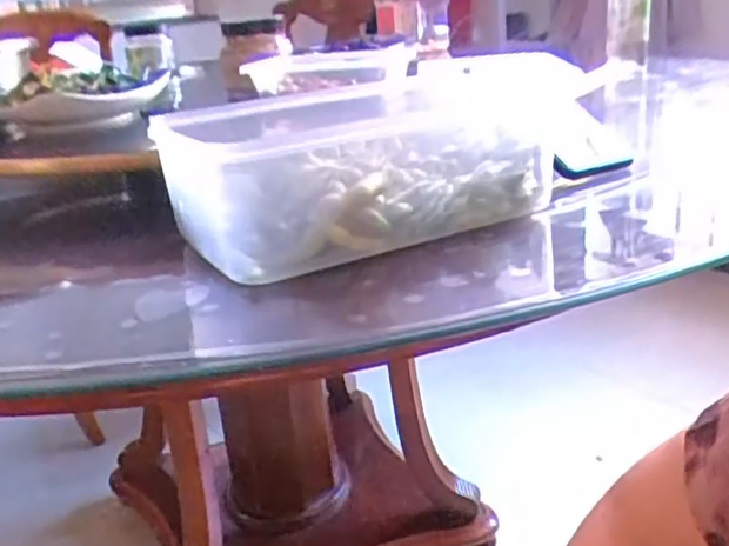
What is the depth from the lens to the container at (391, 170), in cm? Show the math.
Edges: (171, 205), (573, 129)
True size across the line of sight ≈ 27.8 cm
Size in the image = sqrt((573 - 171)^2 + (205 - 129)^2) = 409 px
Focal length ≈ 730 px
Distance = focal length * true size / size in the image = 730 * 27.8 / 409 = 49.6 cm
